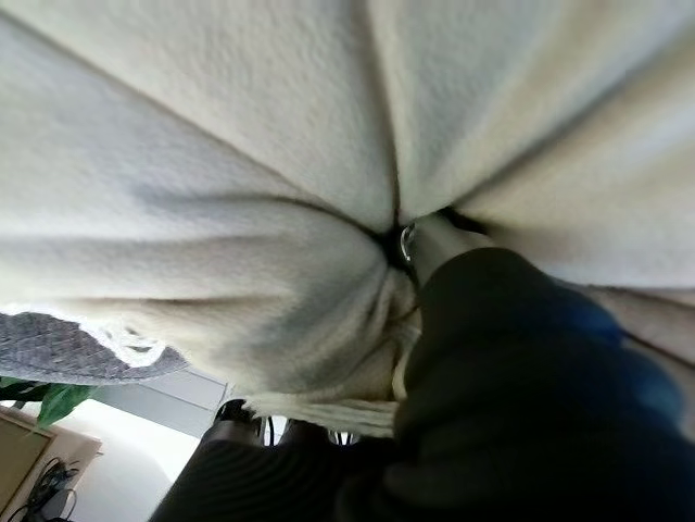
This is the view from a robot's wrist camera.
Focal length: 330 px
Taking 0.83 m as the threshold, is the surface at (179, 455) beyond it from the camera? Write 1 for yes and 0 for no.
1

How far into the scene is the surface at (168, 469), counting from the camera?
Approximately 1.24 m.

how far between the surface at (168, 469) and the surface at (179, 455)
Approximately 0.05 m.

